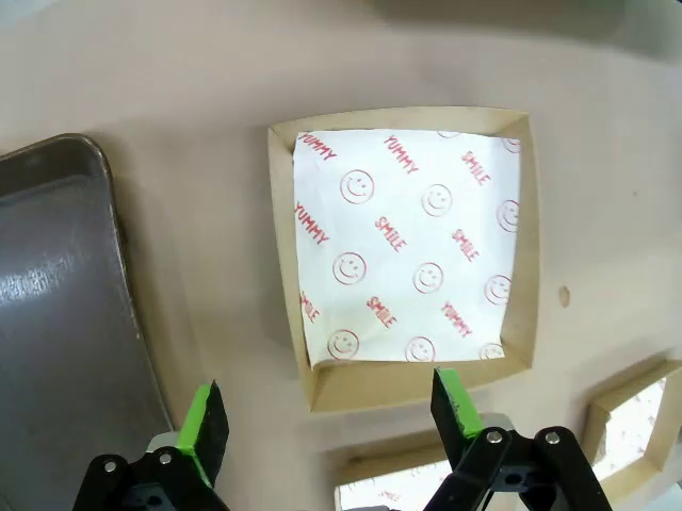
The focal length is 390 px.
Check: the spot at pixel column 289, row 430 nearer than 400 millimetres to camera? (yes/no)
yes
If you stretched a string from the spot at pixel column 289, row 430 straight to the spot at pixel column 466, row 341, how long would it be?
124 millimetres
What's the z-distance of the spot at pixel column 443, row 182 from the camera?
206 millimetres
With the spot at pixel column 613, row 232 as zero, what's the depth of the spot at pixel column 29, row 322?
-36 millimetres
